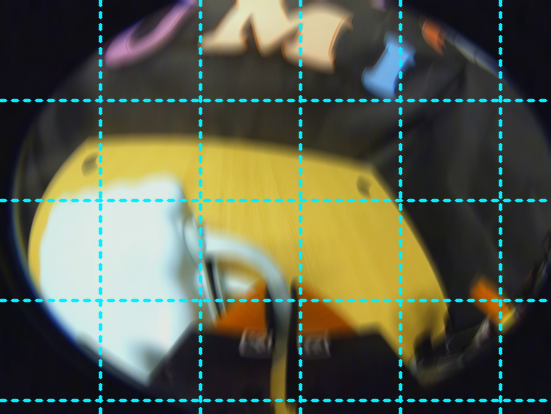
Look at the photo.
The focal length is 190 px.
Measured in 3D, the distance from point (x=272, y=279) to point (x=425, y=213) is 0.94 metres.
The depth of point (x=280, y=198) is 0.39 metres.
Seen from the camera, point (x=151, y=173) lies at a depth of 0.33 metres.
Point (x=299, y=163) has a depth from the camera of 0.52 metres.
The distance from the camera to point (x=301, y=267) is 0.29 metres.
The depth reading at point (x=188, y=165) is 0.38 metres.
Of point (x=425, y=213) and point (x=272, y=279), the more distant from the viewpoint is point (x=425, y=213).
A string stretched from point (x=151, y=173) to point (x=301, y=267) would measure 0.37 metres.
